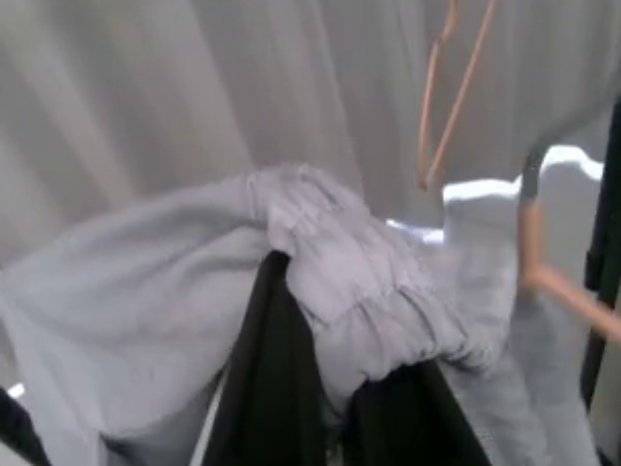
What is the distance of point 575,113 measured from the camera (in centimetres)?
157.2

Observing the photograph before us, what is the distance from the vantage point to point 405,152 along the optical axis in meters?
1.457

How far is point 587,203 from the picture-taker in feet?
5.234

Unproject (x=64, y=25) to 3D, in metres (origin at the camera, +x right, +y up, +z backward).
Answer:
(-0.392, 0.330, -1.048)

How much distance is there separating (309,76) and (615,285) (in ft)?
2.151

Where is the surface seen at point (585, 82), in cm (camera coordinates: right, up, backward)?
(60.1, 32.7, -152.6)

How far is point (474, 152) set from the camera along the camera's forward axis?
1557 mm

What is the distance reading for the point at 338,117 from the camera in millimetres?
1333

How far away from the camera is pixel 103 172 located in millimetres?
1241

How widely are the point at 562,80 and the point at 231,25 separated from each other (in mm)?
774

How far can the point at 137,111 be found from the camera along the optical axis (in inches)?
46.99

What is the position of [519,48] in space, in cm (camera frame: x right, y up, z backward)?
(42.0, 37.1, -139.8)

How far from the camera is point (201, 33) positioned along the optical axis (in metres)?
1.138

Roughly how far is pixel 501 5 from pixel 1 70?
91.0cm

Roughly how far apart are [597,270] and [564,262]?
2.123 feet

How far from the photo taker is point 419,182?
1.523 metres
